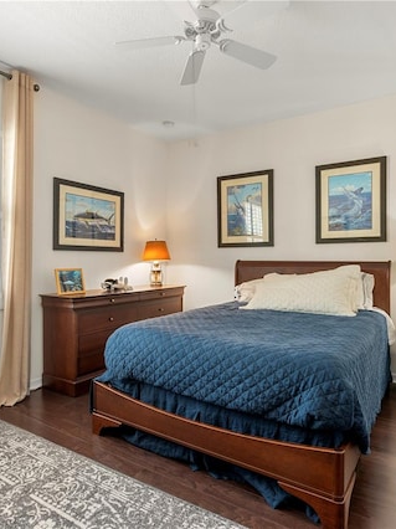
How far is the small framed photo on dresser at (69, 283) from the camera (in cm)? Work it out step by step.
Endpoints: (55, 281), (84, 281)
Actual size ≈ 28.3 cm
Size in pixels = 84 - 55 = 29 px
Focal length ≈ 380 px
Distance from the camera = focal length · actual size / size in pixels = 380 · 28.3 / 29 = 370.8 cm
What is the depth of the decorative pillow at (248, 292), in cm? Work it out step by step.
Endpoints: (256, 279), (242, 303)
Actual size ≈ 29.6 cm
Size in pixels = √((256 - 242)² + (303 - 279)²) = 28 px
Distance from the camera = focal length · actual size / size in pixels = 380 · 29.6 / 28 = 401.7 cm
